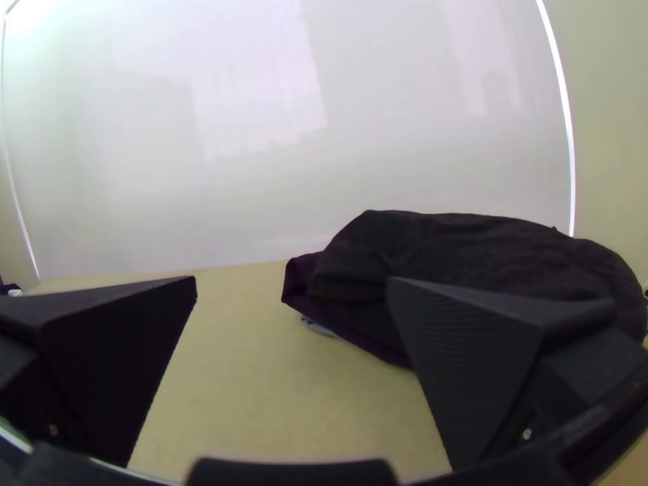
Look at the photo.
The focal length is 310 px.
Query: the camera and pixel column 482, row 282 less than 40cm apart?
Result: Yes.
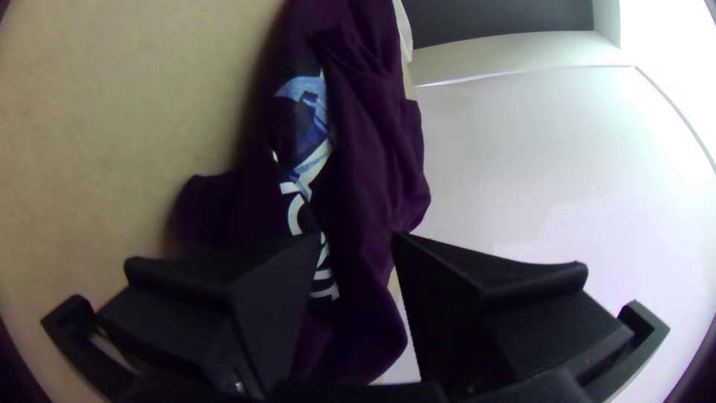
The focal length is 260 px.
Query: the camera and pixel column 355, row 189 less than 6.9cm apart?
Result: No.
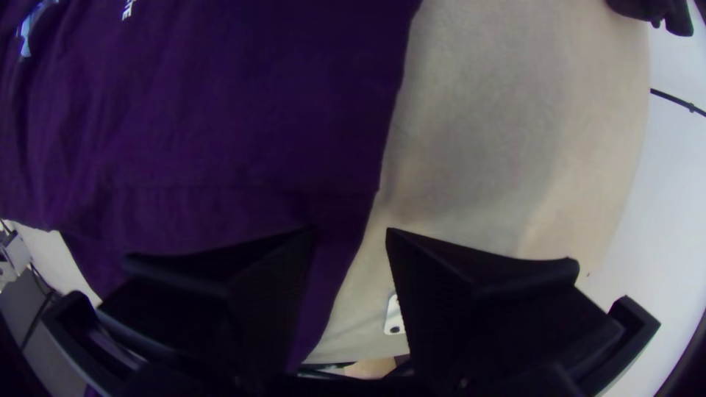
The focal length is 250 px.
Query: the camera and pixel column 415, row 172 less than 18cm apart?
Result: Yes.
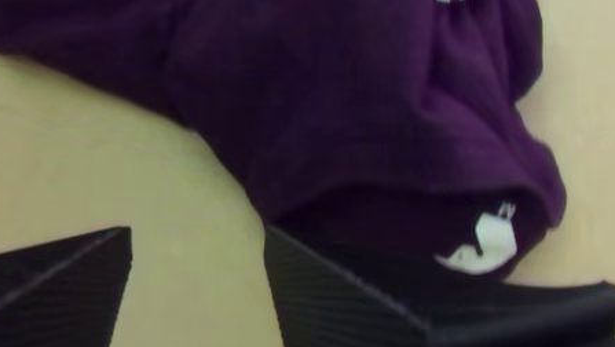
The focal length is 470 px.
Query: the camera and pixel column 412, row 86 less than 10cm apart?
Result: No.
